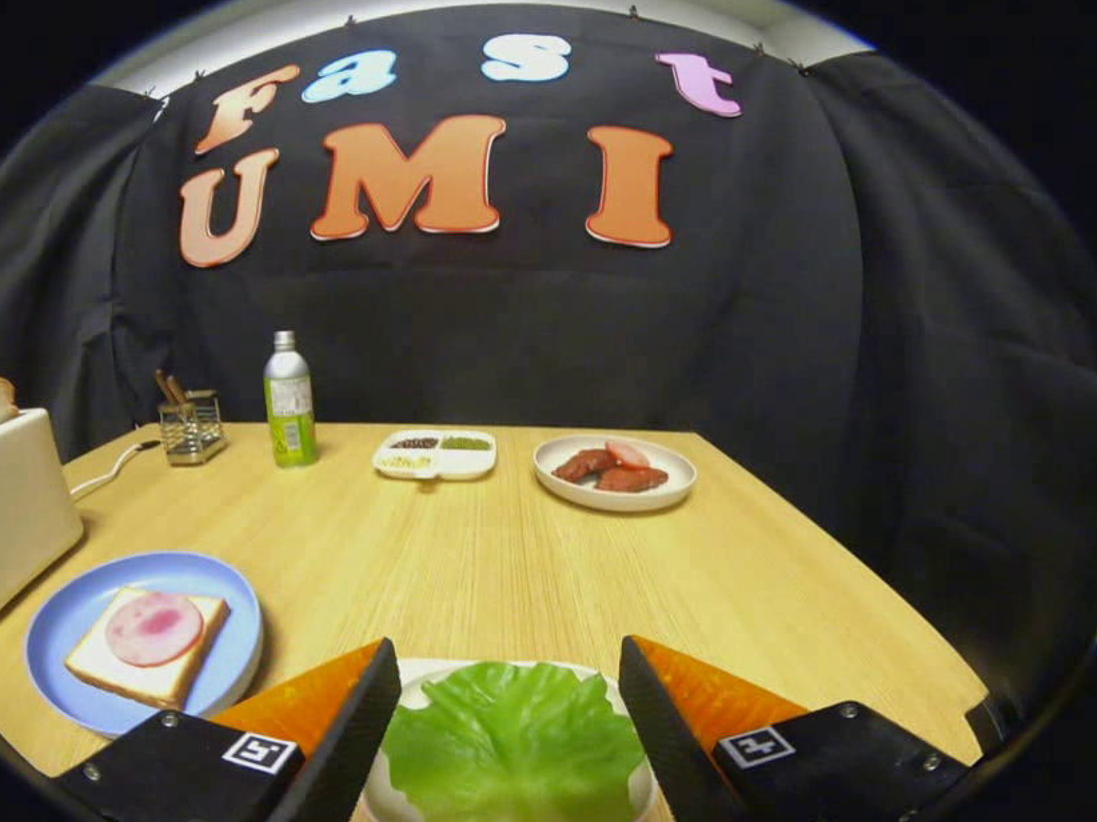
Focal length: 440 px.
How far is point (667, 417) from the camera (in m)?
0.790
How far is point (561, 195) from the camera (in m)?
0.623
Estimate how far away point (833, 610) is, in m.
0.272
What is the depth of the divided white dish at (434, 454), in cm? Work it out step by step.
Physical size: about 16.6 cm
Edge pixels: (374, 455), (497, 455)
Size in pixels = 497 - 374 = 123 px
Distance from the camera = focal length * physical size / size in pixels = 440 * 16.6 / 123 = 59.4 cm
